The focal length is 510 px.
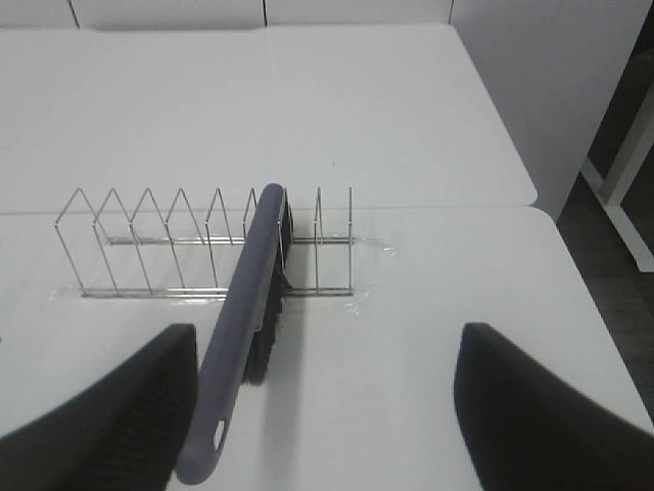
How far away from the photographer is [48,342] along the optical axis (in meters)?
0.523

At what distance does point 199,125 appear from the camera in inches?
31.62

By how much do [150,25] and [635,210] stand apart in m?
1.524

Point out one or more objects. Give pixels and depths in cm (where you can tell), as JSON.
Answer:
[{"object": "wire rack", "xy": [175, 247]}, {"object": "brush", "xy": [246, 327], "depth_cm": 38.7}]

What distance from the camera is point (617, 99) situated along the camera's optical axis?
7.132ft

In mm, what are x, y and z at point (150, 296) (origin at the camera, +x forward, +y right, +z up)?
(563, -193, -75)

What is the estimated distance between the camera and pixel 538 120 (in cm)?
115.2

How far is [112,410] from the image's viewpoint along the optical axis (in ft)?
0.260

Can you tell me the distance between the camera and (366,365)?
50.1cm

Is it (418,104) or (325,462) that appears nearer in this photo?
(325,462)

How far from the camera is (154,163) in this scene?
734 mm

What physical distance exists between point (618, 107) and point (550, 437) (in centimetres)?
241.3

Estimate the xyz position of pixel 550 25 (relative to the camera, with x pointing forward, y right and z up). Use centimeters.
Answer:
(100.6, 43.5, 39.5)

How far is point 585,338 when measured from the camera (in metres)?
0.523

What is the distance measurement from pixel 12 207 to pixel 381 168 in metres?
0.491

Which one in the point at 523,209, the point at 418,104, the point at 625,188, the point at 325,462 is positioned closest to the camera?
the point at 325,462

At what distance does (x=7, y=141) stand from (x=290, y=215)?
473 mm

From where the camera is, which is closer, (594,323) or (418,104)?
(594,323)
